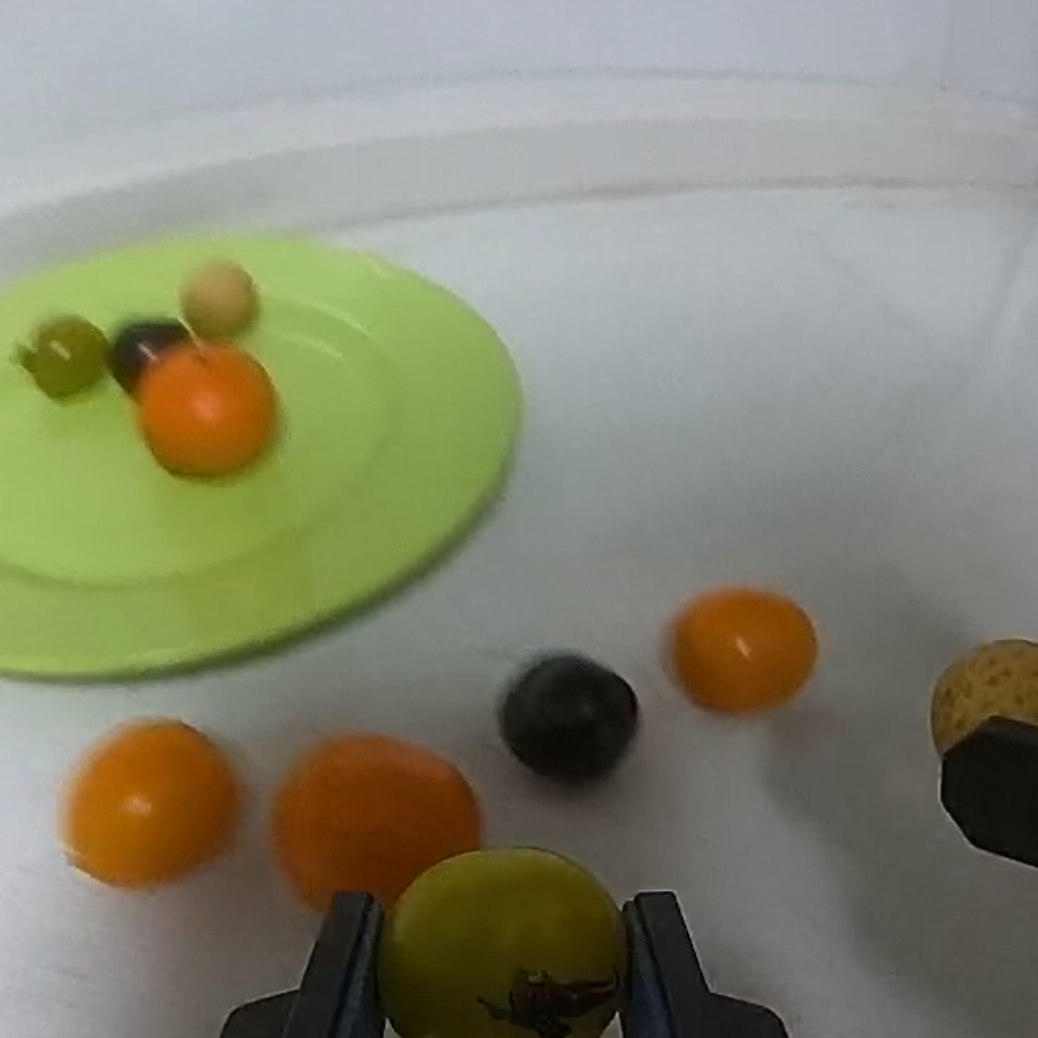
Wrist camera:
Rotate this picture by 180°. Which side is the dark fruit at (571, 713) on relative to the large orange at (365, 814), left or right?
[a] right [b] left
[b]
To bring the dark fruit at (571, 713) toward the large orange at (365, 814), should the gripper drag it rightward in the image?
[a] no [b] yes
[a]
